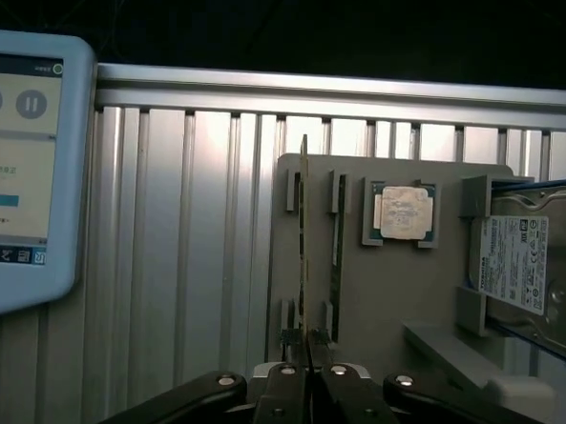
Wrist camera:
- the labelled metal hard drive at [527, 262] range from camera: 24.6 cm
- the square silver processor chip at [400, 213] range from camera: 31.1 cm
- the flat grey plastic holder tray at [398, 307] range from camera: 32.4 cm
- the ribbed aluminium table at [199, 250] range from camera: 32.7 cm
